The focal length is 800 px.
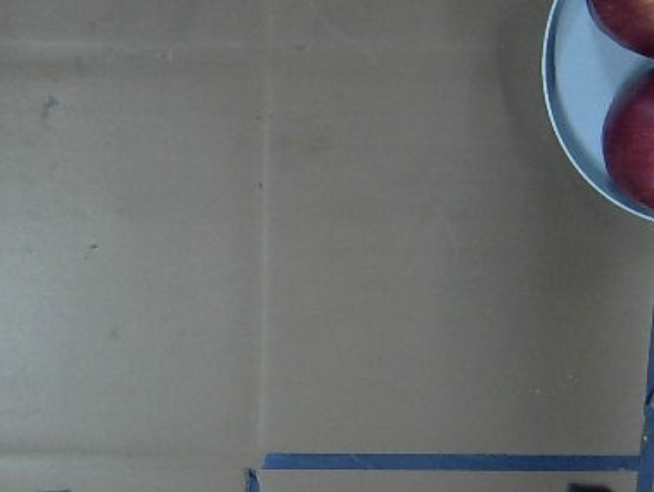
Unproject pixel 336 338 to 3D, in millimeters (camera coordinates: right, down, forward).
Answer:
(5, 53, 465)

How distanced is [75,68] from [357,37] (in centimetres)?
15.4

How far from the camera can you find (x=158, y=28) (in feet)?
1.396

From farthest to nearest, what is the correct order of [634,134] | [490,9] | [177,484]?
[177,484] → [490,9] → [634,134]

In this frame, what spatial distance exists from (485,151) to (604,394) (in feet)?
0.525

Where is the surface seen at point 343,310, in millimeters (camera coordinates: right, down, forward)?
(9, 37, 463)

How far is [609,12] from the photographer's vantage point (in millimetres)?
402

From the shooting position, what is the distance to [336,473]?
1.573 feet

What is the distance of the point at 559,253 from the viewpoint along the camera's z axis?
47.0 cm

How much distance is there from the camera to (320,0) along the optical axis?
43.2 centimetres

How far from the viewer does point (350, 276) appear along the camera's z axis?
0.460m

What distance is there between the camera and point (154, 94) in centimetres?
43.1

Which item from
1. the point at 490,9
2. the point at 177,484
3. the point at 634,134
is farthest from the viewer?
the point at 177,484

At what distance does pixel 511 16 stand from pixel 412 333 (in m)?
0.184

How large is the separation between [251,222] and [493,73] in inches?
6.16

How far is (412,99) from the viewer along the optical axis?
446 millimetres

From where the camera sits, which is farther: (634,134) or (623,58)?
(623,58)

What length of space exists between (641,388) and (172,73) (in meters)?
0.325

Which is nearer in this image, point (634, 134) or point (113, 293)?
point (634, 134)

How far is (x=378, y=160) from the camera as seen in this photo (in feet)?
1.477

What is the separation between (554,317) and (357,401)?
0.123 meters

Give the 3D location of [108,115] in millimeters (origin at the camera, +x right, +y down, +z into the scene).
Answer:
(-120, -72, 430)

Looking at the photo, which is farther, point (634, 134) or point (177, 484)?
point (177, 484)
